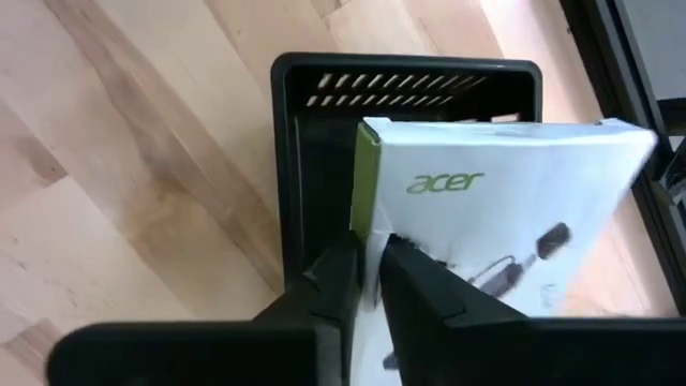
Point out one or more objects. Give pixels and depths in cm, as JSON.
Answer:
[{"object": "black slotted basket", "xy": [311, 139], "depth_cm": 17.6}]

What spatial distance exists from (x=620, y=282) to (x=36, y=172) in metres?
0.357

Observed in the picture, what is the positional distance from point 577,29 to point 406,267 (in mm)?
223

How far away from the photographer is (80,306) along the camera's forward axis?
152 millimetres

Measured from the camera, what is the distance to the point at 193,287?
6.52 inches

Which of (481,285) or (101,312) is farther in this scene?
(101,312)

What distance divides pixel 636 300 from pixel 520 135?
10.19 inches

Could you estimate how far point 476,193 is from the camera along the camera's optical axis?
0.326ft

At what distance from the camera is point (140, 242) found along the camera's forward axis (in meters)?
0.157

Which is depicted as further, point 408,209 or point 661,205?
point 661,205

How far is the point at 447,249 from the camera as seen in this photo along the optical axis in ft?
0.351

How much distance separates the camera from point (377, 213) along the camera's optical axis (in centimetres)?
9.5

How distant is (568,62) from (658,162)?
0.091 meters

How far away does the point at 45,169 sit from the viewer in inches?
5.65

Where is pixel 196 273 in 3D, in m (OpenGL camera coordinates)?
(-0.068, -0.039, -0.166)

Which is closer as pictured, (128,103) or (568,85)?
(128,103)

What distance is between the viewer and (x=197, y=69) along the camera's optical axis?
0.515ft

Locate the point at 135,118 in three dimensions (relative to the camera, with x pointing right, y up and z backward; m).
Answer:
(-0.089, 0.032, -0.152)
